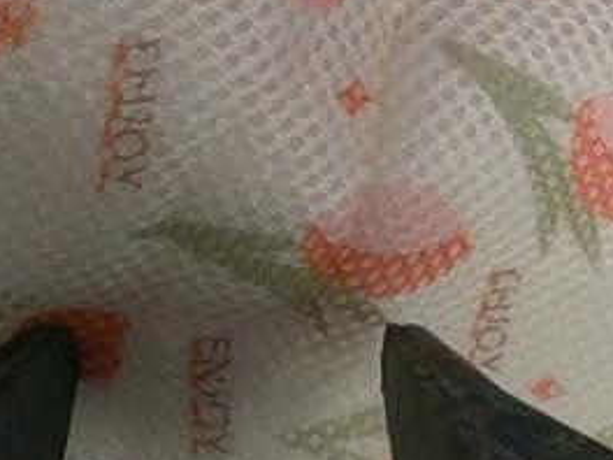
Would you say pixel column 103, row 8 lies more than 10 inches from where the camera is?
No.
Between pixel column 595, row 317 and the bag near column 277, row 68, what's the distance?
Roughly 3.1 inches.
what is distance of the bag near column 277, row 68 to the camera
Roughly 5.2 inches.
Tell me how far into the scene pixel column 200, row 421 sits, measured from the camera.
Roughly 6.0 inches.
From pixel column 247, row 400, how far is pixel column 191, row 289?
Roughly 0.9 inches.
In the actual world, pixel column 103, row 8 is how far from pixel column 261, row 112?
Roughly 1.1 inches.
